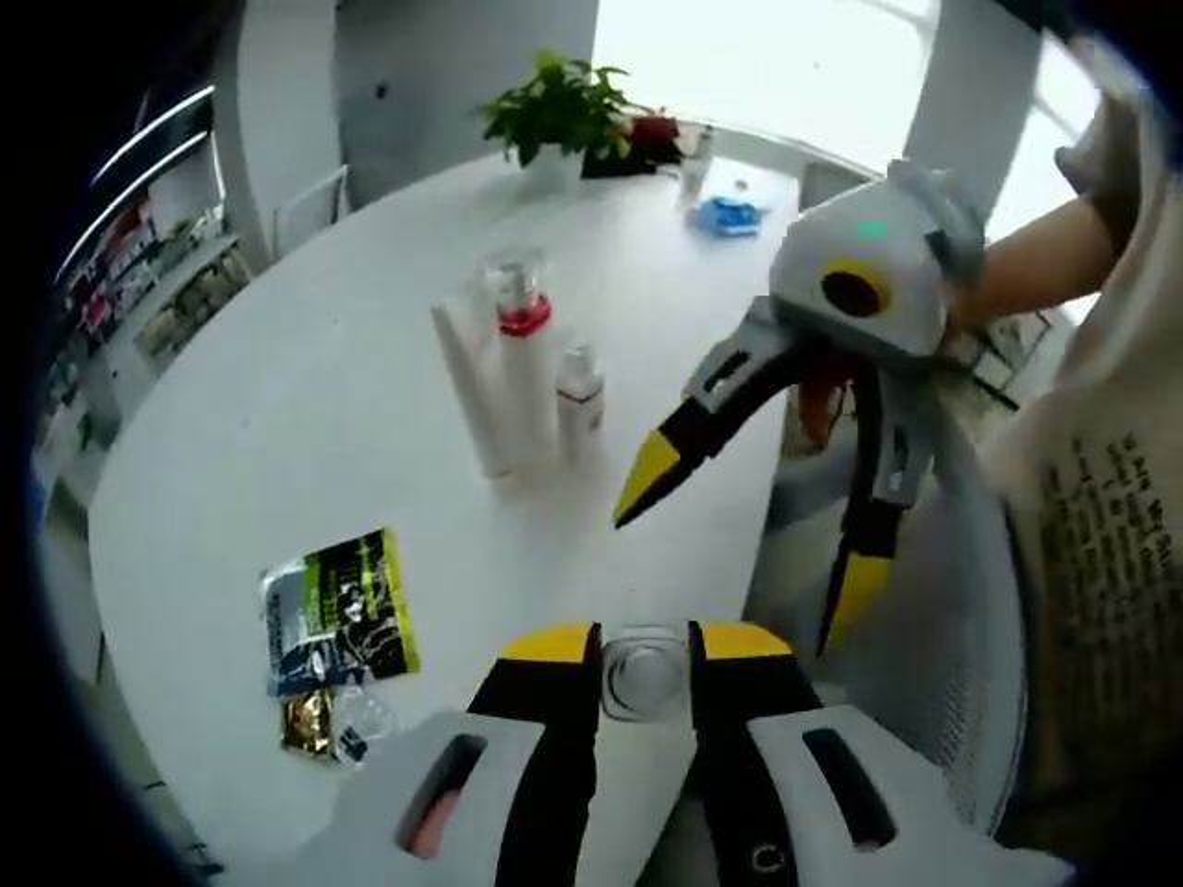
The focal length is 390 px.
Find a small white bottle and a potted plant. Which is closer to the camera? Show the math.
Small white bottle: pixel (581, 379), depth ≈ 24.8 cm
Potted plant: pixel (548, 137), depth ≈ 63.6 cm
Depths: 24.8 < 63.6
Answer: small white bottle
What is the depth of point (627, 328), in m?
0.45
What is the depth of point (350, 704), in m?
0.18
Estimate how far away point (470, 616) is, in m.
0.24
